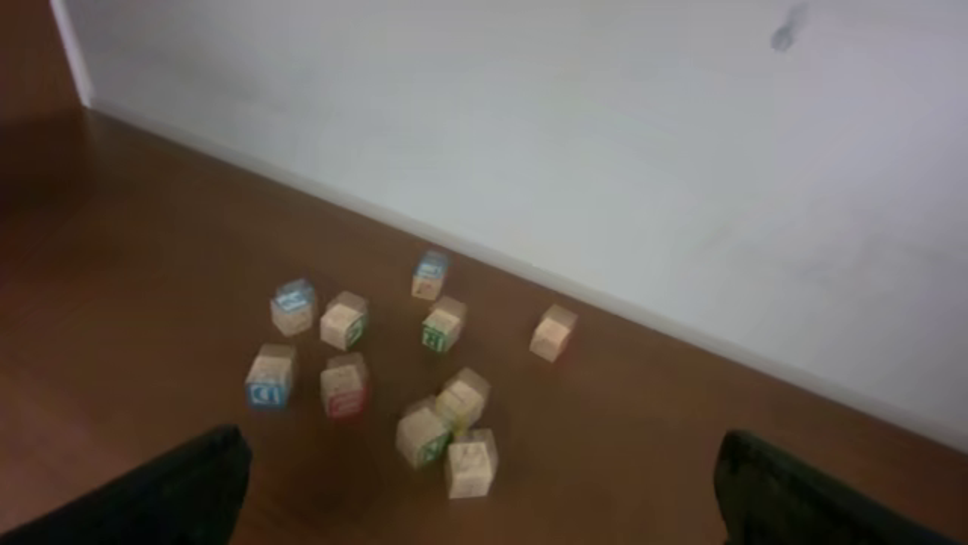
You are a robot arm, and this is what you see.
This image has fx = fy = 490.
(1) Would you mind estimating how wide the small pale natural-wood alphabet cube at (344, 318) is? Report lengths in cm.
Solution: approximately 3.9 cm
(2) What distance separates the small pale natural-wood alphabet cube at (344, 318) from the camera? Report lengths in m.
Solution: approximately 0.490 m
